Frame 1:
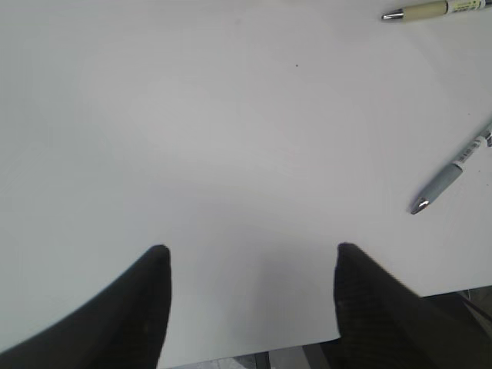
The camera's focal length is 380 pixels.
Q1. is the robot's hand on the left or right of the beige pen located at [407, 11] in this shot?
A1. left

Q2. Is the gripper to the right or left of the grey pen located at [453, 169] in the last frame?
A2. left

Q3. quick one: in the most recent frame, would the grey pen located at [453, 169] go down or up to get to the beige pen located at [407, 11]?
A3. up

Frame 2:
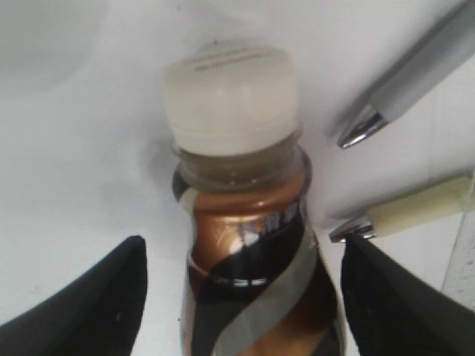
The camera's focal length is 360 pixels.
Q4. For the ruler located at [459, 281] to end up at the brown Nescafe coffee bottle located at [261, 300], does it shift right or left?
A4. left

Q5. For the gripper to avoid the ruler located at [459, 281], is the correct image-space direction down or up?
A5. up

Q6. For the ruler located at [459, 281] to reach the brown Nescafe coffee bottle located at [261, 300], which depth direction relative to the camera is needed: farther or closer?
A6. closer

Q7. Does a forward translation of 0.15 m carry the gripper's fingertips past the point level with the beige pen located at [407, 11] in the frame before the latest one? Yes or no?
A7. no

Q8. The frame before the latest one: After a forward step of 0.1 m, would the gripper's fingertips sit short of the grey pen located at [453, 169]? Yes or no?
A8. yes

